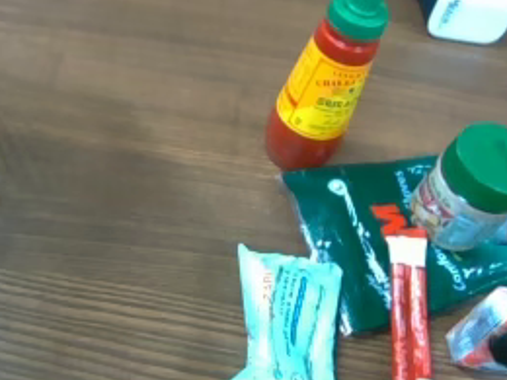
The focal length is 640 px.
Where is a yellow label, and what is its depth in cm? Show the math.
Position in the image: (316, 102)
Opposite edges: (289, 78), (354, 109)
Apparent span = √((354 − 289)² + (109 − 78)²) = 72 px
Physical span ≈ 5.4 cm
Distance from the camera = focal length × physical span ÷ apparent span = 640 × 5.4 ÷ 72 = 48.0 cm
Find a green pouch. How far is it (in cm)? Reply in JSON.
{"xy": [351, 197], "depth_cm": 50.5}
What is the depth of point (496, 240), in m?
0.510
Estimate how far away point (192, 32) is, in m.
0.613
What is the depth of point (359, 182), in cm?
51.6
